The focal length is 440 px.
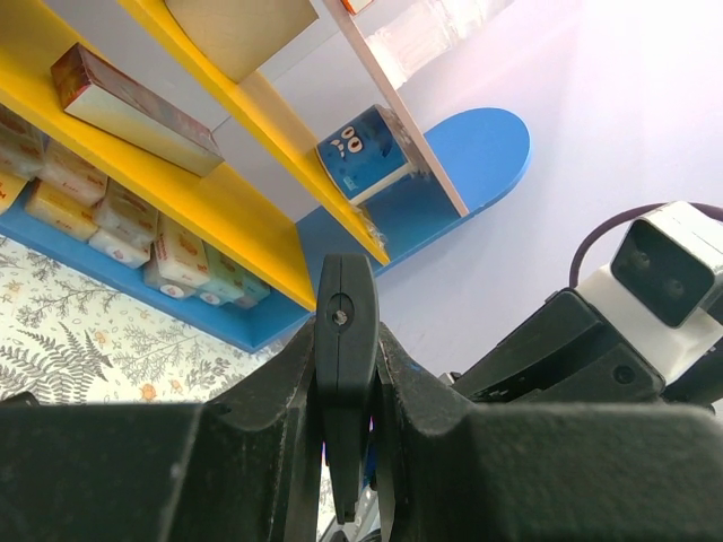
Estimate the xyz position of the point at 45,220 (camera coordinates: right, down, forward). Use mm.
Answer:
(-339, -60, 484)

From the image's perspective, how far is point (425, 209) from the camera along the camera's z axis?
64.7 cm

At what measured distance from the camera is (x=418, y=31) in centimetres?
47.0

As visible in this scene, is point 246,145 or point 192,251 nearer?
point 192,251

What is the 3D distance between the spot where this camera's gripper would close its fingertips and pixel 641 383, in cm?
12.8

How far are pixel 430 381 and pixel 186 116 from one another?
1.797ft

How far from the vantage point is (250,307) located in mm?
752

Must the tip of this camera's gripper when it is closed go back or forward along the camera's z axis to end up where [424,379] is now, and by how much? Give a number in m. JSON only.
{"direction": "back", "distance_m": 0.058}

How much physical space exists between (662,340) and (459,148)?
0.527 meters

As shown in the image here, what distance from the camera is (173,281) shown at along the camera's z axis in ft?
1.919

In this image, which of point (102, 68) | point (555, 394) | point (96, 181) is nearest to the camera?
point (555, 394)

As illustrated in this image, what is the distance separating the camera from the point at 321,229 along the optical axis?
0.759m

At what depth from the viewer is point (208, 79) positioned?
15.49 inches

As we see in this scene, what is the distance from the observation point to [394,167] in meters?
0.584

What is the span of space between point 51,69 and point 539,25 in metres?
0.700

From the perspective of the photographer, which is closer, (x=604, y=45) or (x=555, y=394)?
(x=555, y=394)

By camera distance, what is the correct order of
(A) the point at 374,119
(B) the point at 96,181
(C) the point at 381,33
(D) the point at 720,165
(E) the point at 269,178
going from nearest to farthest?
(C) the point at 381,33 → (B) the point at 96,181 → (A) the point at 374,119 → (D) the point at 720,165 → (E) the point at 269,178

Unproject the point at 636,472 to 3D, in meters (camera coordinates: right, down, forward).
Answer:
(0.020, 0.014, 0.031)

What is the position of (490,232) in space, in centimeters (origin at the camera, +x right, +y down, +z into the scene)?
(23.6, -7.4, 75.7)

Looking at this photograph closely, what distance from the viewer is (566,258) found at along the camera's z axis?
727mm

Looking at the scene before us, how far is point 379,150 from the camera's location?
1.884ft

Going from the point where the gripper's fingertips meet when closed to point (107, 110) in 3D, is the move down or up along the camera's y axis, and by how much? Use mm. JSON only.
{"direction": "up", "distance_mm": 178}

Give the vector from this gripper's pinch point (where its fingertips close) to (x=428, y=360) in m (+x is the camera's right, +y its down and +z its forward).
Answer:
(0.139, 0.137, 0.652)

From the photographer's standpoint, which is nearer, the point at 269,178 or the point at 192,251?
the point at 192,251

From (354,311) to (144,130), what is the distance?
460 mm

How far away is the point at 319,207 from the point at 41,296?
452 mm

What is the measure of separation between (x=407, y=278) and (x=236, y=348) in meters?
0.320
